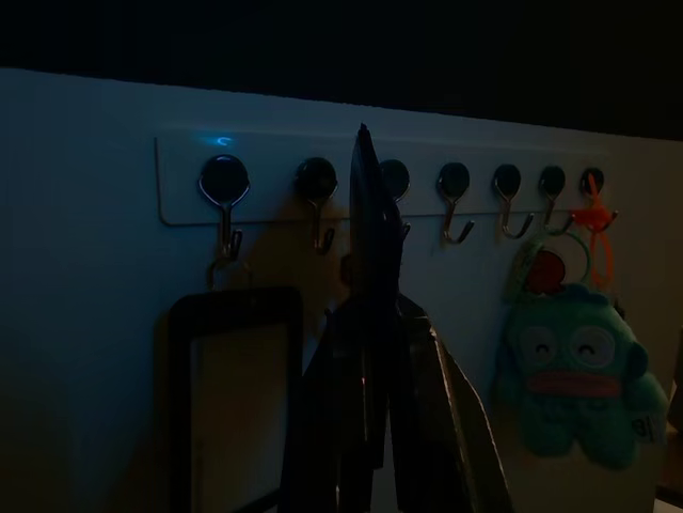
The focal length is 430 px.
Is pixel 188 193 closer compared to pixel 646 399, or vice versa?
pixel 188 193

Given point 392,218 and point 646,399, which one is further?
point 646,399

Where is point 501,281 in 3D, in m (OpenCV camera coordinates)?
(0.105, 0.015, 0.280)

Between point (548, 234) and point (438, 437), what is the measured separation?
251 millimetres

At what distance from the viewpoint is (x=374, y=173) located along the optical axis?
0.09 metres

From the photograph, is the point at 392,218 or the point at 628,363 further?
the point at 628,363

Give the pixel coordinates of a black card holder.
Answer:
[234,395]

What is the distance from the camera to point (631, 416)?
245mm

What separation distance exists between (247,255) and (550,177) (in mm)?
207

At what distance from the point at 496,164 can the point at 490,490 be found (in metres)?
0.22

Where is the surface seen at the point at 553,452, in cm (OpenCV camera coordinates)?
(13.8, 12.6, 27.3)

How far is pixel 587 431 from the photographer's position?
0.25 metres

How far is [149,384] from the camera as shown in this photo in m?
0.17

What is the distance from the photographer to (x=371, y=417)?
72mm

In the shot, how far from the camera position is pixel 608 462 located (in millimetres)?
248

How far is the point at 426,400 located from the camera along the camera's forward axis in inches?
2.80

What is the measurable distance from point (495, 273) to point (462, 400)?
21.8 centimetres

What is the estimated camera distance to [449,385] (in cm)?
7.4
